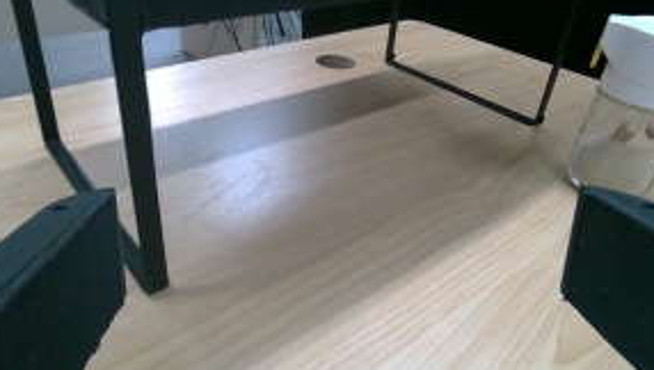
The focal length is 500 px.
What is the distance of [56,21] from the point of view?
4.712ft

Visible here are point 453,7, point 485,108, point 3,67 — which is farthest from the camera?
point 3,67

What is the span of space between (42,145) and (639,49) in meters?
0.503

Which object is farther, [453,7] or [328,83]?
[453,7]

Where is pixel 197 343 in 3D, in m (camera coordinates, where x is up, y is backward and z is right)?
(-0.089, -0.273, -0.072)

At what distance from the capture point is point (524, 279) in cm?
35.5

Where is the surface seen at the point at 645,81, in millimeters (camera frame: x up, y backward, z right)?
(81, -404, 248)

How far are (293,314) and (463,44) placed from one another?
2.237 feet

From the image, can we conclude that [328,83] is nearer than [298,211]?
No

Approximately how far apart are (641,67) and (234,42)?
1.676 metres

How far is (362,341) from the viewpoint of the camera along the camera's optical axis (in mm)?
291

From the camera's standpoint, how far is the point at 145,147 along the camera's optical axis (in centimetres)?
24.1

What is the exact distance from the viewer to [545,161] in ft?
1.691

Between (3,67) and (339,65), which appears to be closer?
(339,65)

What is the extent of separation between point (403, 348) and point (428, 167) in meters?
0.222

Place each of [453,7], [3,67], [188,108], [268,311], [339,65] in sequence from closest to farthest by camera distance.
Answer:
[268,311] → [188,108] → [339,65] → [453,7] → [3,67]

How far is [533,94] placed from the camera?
2.217ft

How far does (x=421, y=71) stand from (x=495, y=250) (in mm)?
389

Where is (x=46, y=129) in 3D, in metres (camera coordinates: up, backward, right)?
(0.050, -0.419, -0.248)

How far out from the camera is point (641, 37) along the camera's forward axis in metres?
0.392

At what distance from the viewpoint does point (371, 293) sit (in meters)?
0.325

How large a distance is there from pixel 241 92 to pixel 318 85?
0.335 ft

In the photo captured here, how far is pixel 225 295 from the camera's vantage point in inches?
12.07
